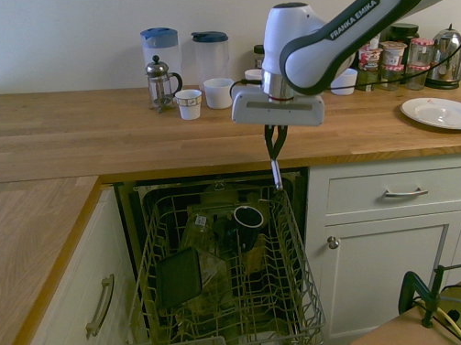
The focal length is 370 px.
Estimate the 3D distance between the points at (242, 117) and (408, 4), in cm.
39.7
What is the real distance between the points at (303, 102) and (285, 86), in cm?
6.7
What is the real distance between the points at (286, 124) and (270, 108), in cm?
5.7
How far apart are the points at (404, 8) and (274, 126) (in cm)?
37.6
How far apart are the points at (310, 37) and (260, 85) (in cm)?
20.2
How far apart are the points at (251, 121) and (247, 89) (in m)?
0.071
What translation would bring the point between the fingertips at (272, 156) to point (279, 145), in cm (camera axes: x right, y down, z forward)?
1.4, -2.7, -2.6
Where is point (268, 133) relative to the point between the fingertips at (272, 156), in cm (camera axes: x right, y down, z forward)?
-0.9, -5.7, -4.3
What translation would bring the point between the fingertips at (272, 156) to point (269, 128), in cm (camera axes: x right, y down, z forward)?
-0.7, -6.7, -4.9
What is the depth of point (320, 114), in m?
0.791
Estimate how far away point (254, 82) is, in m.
0.765
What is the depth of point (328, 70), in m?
0.588
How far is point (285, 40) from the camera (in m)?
0.688
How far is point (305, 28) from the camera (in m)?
0.684
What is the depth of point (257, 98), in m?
0.768
